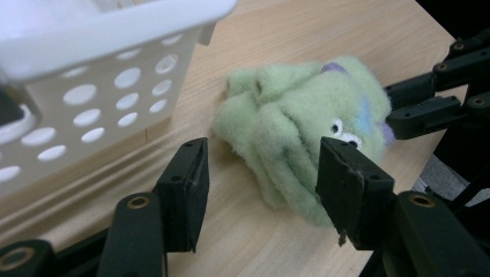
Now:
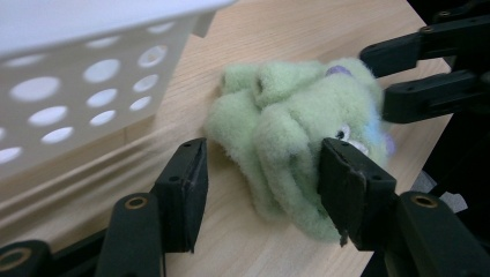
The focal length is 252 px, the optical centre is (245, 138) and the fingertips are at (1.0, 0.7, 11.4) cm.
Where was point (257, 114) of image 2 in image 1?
[257, 113]
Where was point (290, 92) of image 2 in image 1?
[285, 91]
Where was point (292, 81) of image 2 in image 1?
[289, 80]
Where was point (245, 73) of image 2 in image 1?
[247, 76]
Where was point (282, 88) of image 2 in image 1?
[279, 87]
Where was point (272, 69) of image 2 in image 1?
[268, 71]
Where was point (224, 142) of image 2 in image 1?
[230, 139]
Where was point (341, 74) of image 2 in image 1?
[333, 71]
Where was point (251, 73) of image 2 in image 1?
[252, 76]
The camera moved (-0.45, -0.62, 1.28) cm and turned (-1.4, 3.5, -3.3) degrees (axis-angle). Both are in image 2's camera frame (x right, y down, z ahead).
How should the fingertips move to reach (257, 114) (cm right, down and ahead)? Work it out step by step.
In image 1: (257, 113)
Lens distortion: small, but there's too little parallax to triangulate reliably
Depth ≈ 10.6 cm
Right of the camera = (x − centre x) × depth / focal length = (257 − 245) × 10.6 / 252 = 0.5 cm
Down from the camera = (y − centre y) × depth / focal length = (114 − 138) × 10.6 / 252 = -1.0 cm
Offset = (right, down, depth) − fingertips = (0.5, -1.0, 10.6) − (1.0, 0.7, 11.4) = (-0.5, -1.7, -0.8) cm
Would the fingertips close on that exact spot? no
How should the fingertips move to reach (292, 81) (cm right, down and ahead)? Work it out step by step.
In image 1: (289, 80)
Lens distortion: small
Without the rotation = (289, 80) rotated by (1.4, -3.5, 3.3) degrees = (277, 76)
Disparity in x = 277 − 292 = -15 px
Pixels from centre = 277 − 245 = 32 px
Depth = (focal length × move right − pixels from centre × move ahead) / disparity = (252 × (-0.45) − 32 × 1.28) / (-15) = (-113.4 − 40.96) / (-15) = -154.36 / (-15) = 10.3 cm
Right of the camera = (x − centre x) × depth / focal length = (292 − 245) × 10.3 / 252 = 1.9 cm
Down from the camera = (y − centre y) × depth / focal length = (81 − 138) × 10.3 / 252 = -2.3 cm
Offset = (right, down, depth) − fingertips = (1.9, -2.3, 10.3) − (1.0, 0.7, 11.4) = (0.9, -3.0, -1.1) cm
Would the fingertips close on that exact spot? no
